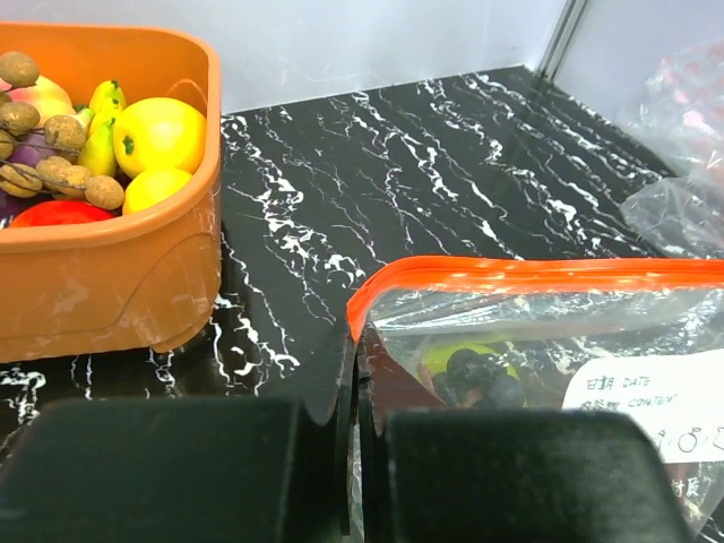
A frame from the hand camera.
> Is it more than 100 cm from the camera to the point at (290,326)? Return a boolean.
False
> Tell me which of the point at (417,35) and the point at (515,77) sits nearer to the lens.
The point at (417,35).
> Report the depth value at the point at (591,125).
73.0 cm.
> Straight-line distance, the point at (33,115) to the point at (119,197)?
9.7 cm.
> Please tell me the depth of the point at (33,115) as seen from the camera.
32.0 cm.
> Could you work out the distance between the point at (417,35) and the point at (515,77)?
23.2 cm.
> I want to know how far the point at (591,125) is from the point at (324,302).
58.4 cm.
